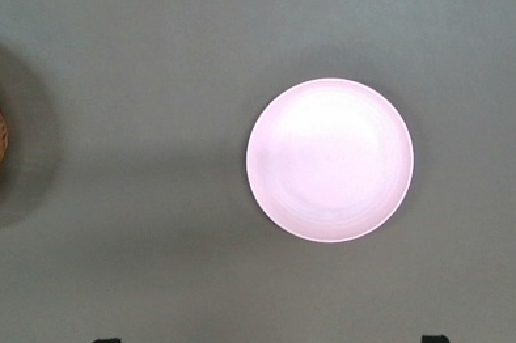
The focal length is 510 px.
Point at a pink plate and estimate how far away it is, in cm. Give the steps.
Pixel: (330, 149)
Edge pixels: (246, 160), (411, 160)
Apparent size = 411 - 246 = 165 px
True size ≈ 19.5 cm
Depth = focal length * true size / apparent size = 510 * 19.5 / 165 = 60.3 cm
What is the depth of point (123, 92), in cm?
60.8
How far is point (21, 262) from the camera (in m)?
0.648
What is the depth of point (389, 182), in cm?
61.1
